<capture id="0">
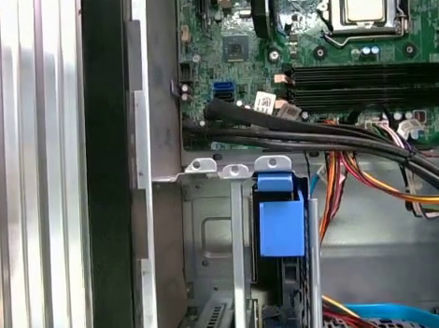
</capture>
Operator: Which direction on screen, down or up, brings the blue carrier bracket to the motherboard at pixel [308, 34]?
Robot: Up.
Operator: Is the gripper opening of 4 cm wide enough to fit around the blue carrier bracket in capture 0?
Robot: Yes.
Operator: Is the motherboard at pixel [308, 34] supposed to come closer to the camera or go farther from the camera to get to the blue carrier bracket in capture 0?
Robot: Closer.
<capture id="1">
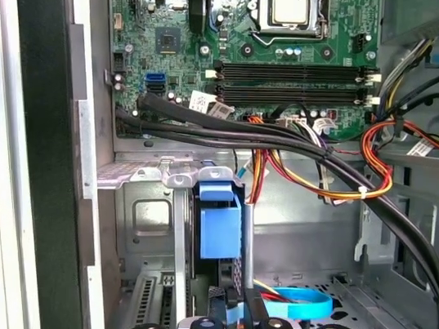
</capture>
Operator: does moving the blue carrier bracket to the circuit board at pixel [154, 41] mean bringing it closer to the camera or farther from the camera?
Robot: Farther.
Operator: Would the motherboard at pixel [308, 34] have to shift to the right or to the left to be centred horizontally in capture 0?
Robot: Left.
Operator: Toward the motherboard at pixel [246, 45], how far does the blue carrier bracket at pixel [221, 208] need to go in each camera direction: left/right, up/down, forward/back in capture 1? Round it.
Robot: 3 cm right; 14 cm up; 13 cm forward.
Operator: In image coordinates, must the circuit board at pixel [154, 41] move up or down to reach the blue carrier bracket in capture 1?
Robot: Down.
